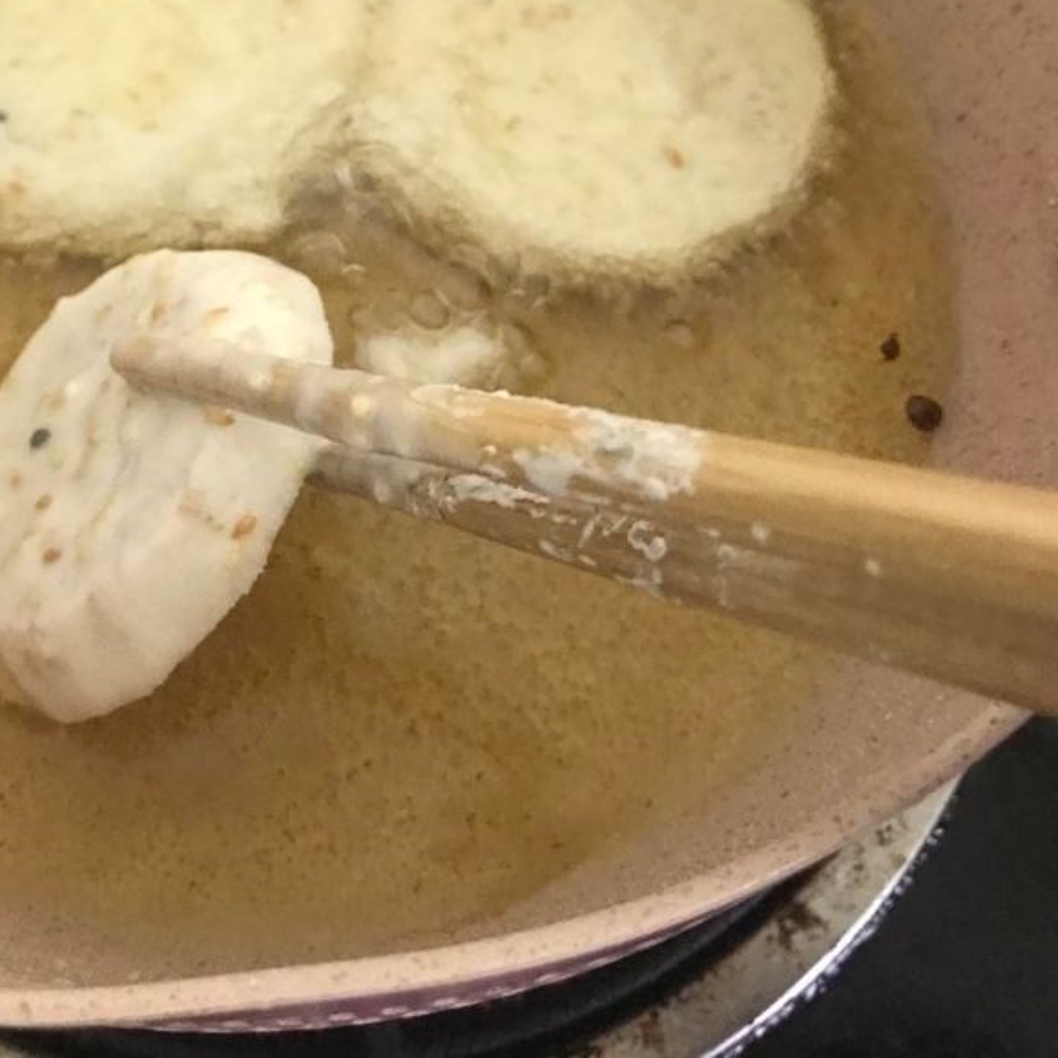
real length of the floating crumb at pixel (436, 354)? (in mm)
About 17 mm.
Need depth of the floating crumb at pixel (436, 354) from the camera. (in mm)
About 289 mm.
